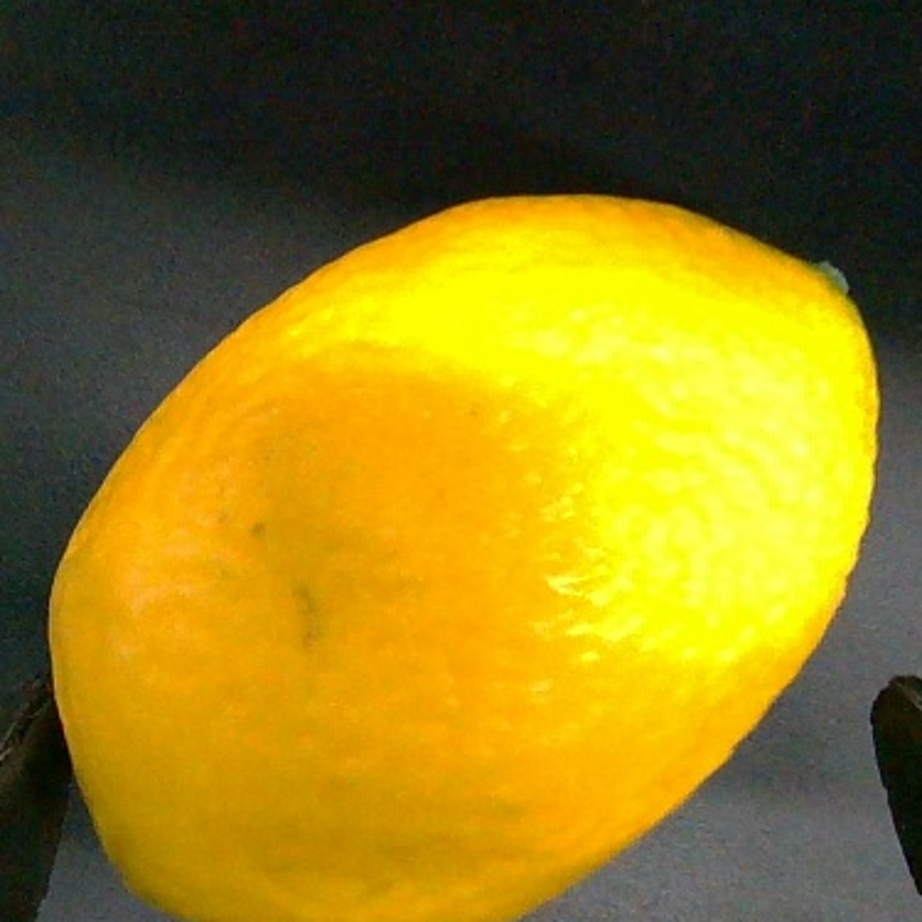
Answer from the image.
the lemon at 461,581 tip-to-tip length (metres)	0.082
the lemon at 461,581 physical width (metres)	0.055
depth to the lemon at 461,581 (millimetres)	71
